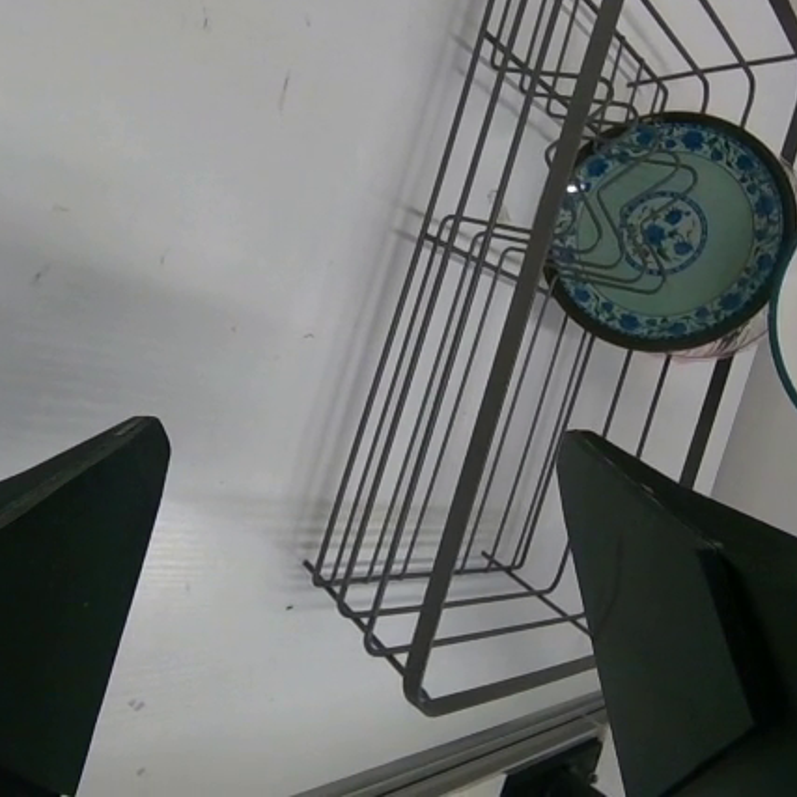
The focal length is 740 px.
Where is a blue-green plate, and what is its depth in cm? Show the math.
Position in the image: (676, 226)
Opposite edges: (629, 348), (716, 117)
Size in pixels = √((716 - 629)² + (348 - 117)²) = 247 px
Real size ≈ 14.9 cm
Depth = focal length × real size / size in pixels = 740 × 14.9 / 247 = 44.6 cm
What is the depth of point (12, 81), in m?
0.249
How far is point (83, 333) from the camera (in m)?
0.287
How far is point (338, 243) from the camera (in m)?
0.369
